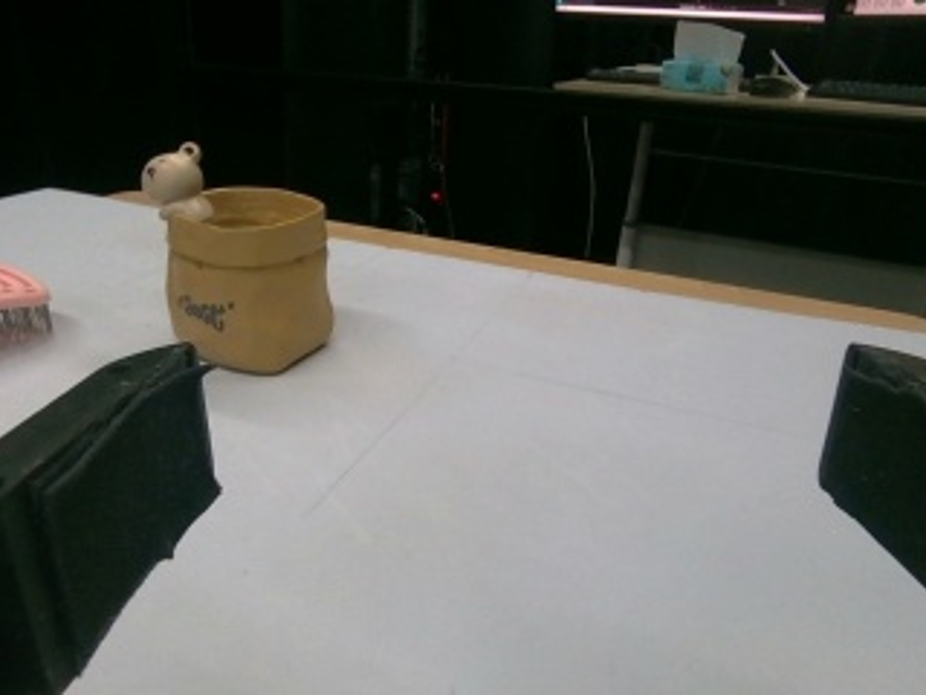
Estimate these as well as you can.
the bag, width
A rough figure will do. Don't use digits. eight centimetres
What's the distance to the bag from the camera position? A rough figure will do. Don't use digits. twenty-nine centimetres
